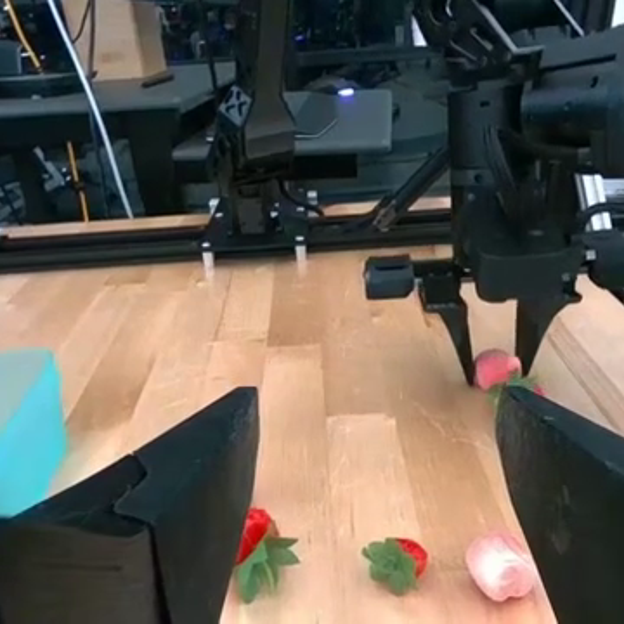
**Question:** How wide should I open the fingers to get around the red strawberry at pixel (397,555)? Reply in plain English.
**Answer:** The real-world width of the red strawberry at pixel (397,555) is close to 1.0 inches.

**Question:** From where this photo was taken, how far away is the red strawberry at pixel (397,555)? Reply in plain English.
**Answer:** Measured from the camera, the red strawberry at pixel (397,555) is 10.5 inches away.

